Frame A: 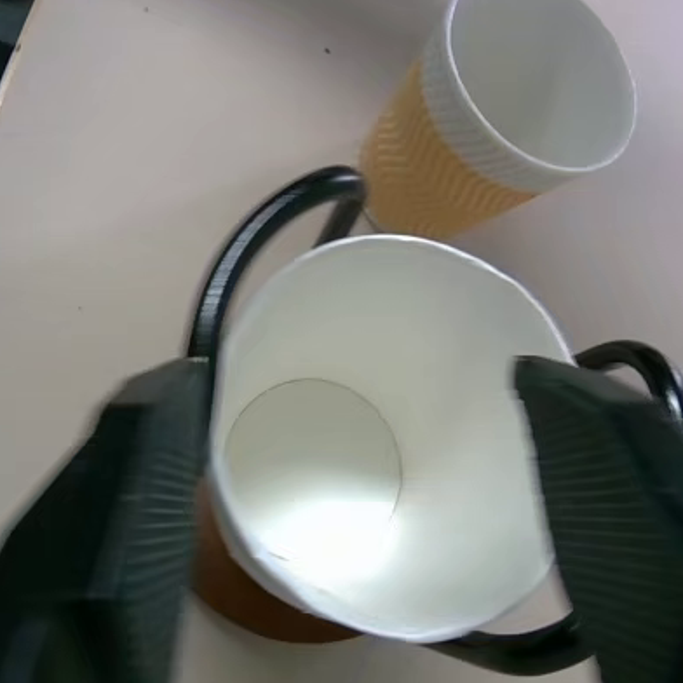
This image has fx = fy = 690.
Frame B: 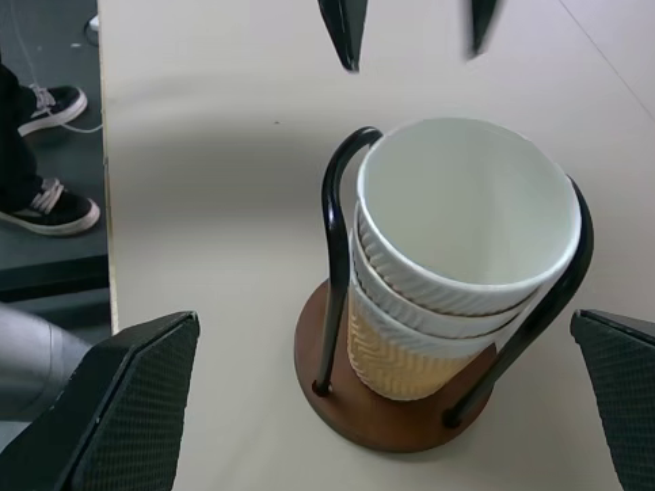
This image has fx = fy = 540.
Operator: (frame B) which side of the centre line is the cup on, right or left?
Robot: Right.
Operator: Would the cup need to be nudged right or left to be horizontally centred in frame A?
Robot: Left.
